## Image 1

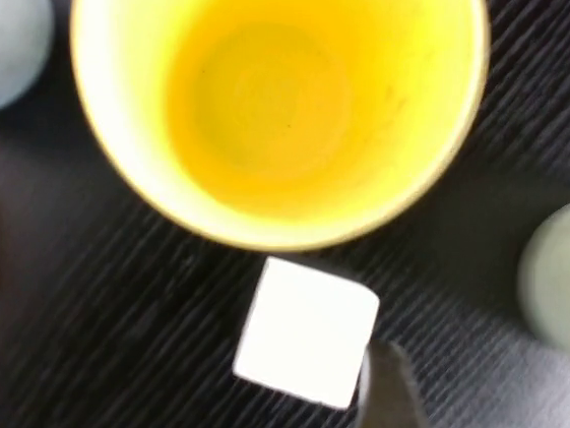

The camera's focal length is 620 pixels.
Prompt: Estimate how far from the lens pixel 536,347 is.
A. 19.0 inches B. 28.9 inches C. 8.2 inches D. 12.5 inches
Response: C

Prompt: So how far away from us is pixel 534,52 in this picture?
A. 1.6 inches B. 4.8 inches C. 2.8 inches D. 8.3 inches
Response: D

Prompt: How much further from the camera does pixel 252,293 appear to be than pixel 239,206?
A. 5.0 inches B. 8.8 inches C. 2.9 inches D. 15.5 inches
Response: C

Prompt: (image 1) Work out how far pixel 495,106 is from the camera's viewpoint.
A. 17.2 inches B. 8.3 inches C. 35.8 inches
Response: B

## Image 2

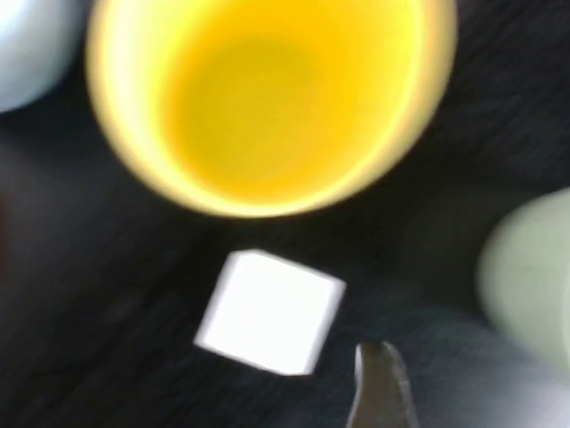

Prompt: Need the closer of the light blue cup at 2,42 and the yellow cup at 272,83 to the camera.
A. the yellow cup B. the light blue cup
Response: B

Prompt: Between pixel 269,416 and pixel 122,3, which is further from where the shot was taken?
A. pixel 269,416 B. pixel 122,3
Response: A

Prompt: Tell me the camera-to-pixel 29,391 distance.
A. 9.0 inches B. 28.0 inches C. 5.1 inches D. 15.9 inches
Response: A

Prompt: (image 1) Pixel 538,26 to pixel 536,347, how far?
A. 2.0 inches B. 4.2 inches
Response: B

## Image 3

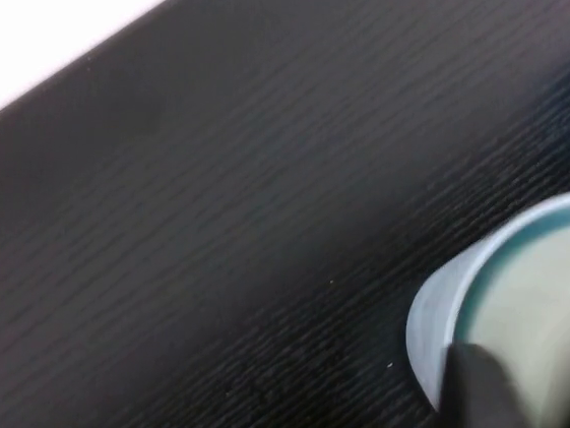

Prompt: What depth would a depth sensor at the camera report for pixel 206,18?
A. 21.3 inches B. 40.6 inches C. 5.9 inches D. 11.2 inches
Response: D

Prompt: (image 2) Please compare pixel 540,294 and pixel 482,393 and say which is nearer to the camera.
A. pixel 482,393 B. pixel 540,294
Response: B

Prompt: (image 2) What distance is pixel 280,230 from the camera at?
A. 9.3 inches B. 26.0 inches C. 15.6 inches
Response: A

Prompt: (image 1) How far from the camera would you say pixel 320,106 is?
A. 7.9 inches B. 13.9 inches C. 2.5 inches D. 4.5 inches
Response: A

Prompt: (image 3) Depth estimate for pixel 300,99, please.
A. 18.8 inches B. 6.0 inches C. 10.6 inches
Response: C

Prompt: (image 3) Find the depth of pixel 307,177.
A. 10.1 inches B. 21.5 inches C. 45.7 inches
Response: A

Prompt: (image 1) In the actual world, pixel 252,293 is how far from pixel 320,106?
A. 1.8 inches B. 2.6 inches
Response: B

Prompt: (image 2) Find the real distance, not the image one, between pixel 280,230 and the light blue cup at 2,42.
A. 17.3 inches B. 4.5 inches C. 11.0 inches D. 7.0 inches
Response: B

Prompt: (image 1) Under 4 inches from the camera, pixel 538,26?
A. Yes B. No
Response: B

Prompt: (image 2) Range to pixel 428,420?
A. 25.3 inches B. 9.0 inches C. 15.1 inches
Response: B

